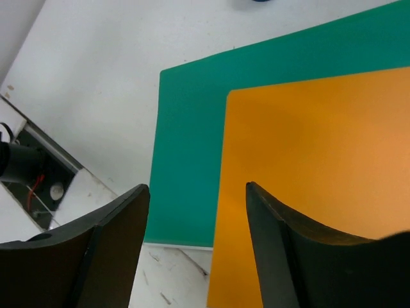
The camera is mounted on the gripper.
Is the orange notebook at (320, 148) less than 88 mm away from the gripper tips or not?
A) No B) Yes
A) No
